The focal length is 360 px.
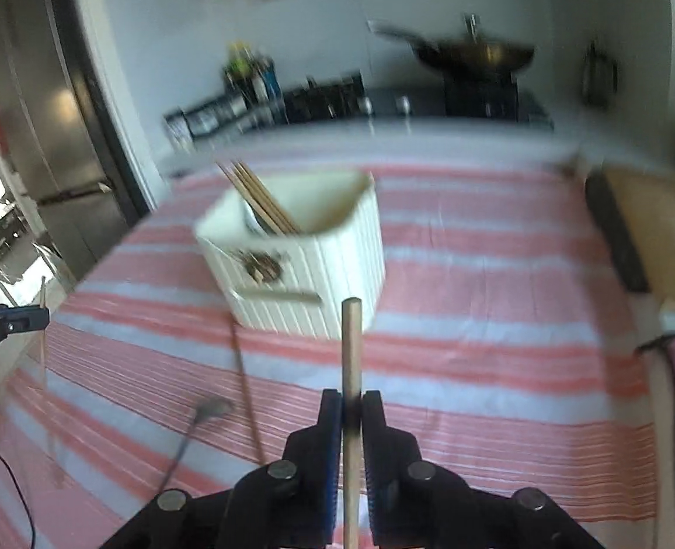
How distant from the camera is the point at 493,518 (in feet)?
0.201

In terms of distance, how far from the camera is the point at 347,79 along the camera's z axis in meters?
0.954

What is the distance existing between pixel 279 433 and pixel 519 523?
261 mm

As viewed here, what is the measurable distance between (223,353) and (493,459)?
0.932 feet

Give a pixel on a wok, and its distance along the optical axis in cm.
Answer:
(478, 54), 63.9 cm

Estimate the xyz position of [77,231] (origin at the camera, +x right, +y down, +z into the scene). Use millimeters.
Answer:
(-1082, -203, 1203)

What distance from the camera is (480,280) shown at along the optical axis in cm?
37.8

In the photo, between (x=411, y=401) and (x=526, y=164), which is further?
(x=526, y=164)

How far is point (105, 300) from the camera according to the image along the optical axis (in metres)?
0.497

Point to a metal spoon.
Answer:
(204, 415)

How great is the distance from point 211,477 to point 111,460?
12.7 centimetres

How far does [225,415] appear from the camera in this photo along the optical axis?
1.003 feet

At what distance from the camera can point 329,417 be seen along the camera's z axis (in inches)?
4.12

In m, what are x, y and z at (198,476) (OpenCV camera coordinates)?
(-0.123, 0.172, 0.258)

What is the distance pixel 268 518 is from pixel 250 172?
38.3 cm

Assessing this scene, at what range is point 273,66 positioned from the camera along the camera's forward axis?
1.157m

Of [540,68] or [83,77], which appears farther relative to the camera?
[540,68]

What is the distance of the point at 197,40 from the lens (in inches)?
37.14

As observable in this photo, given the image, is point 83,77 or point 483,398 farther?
point 83,77
